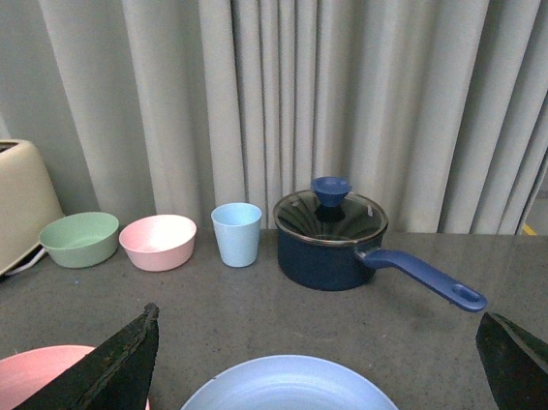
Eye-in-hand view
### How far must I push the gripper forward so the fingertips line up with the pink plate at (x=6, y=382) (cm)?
18.0 centimetres.

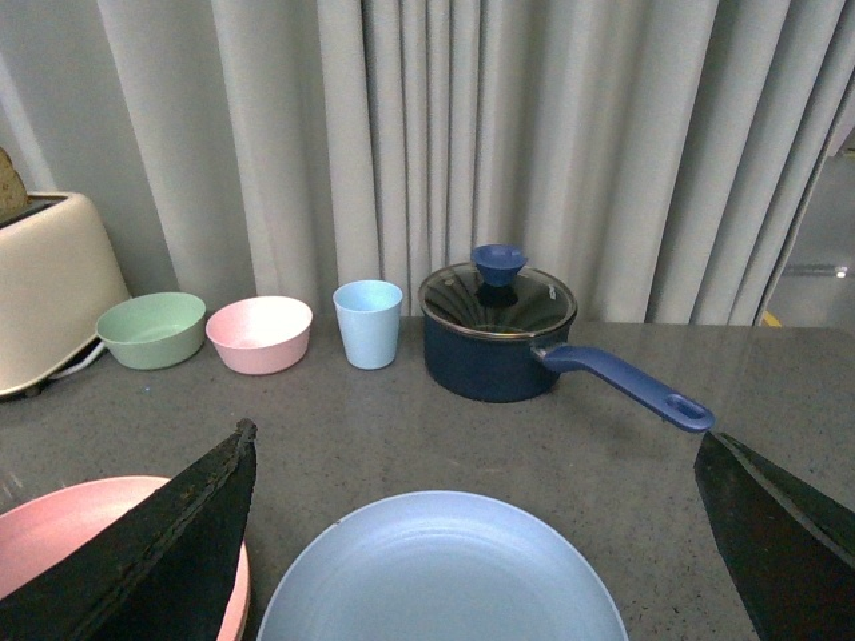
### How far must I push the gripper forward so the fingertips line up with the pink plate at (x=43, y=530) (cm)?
17.9 centimetres.

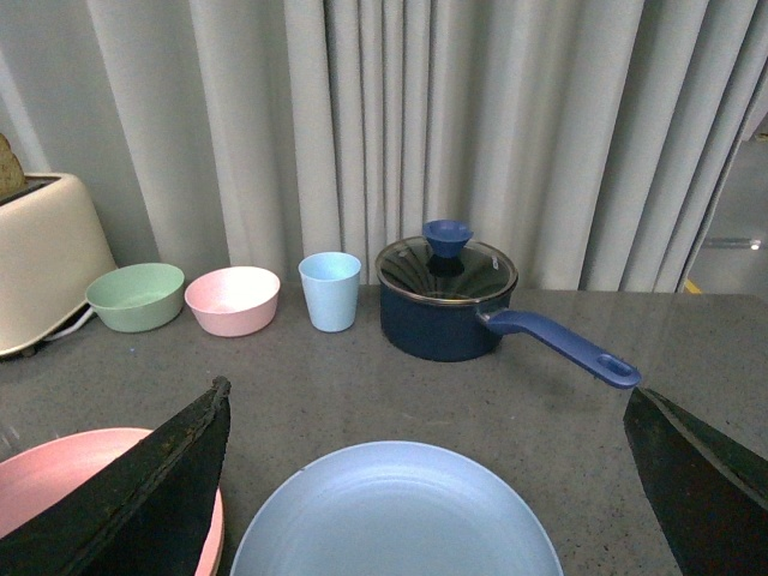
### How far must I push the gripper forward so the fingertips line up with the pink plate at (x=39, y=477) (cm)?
17.9 centimetres.

